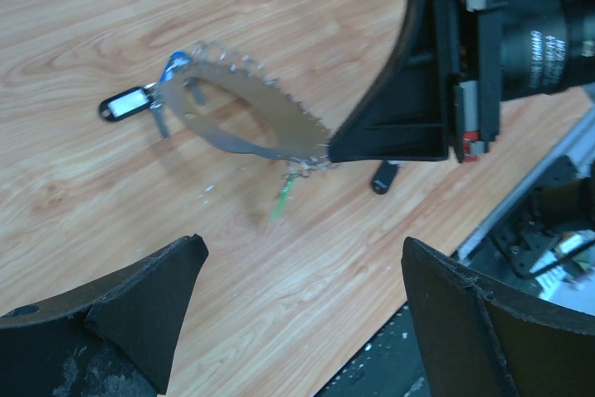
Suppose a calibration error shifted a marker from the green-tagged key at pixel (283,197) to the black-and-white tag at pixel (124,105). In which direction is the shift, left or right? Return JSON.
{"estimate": "left"}
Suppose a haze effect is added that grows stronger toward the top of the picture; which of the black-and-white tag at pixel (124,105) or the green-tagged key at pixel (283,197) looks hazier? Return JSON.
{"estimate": "the black-and-white tag"}
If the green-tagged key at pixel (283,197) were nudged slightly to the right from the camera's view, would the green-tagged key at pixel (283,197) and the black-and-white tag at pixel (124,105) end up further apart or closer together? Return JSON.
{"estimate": "further apart"}
